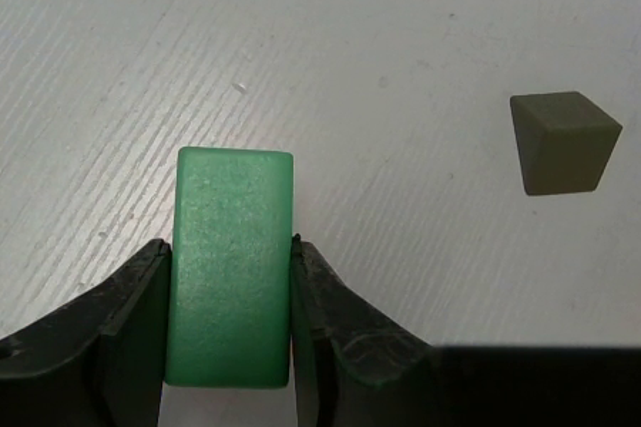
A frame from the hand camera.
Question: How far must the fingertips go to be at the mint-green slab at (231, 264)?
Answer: 12 millimeters

